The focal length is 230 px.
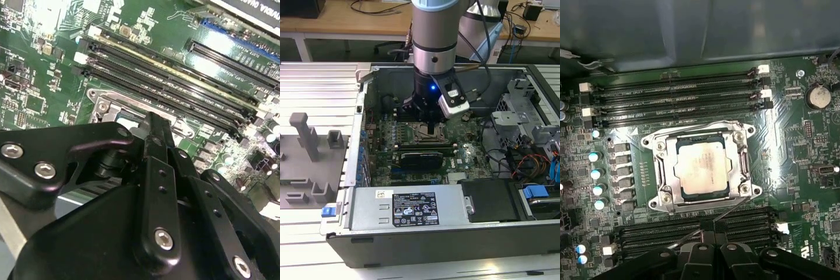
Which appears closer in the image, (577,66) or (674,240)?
(577,66)

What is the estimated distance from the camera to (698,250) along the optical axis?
0.110 meters

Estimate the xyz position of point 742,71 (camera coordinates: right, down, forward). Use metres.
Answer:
(0.039, -0.062, 0.210)

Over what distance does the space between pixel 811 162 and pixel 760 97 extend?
82 mm

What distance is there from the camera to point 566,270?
20.5 centimetres

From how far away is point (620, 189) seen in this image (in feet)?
0.675

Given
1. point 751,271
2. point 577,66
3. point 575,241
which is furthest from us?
point 575,241

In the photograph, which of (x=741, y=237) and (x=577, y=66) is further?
(x=741, y=237)

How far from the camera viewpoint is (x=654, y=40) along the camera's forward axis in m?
0.159

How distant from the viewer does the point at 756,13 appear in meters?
0.134

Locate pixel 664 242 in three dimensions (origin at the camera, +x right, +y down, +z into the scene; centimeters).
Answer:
(-3.2, 9.2, 20.5)

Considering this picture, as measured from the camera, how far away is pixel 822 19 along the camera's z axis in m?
0.150

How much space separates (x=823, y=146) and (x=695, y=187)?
12.7 centimetres

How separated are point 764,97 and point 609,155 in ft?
0.478

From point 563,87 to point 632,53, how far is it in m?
0.076

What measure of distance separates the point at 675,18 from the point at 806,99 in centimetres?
14.5

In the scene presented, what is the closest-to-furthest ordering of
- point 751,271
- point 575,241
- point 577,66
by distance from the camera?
point 751,271 → point 577,66 → point 575,241

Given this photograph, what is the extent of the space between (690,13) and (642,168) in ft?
0.437

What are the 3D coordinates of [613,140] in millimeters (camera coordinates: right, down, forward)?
(-78, 1, 206)

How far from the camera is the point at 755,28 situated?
0.154 m

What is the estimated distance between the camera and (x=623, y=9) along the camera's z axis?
0.392 ft

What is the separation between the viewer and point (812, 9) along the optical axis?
0.444ft

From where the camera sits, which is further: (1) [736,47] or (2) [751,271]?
(1) [736,47]
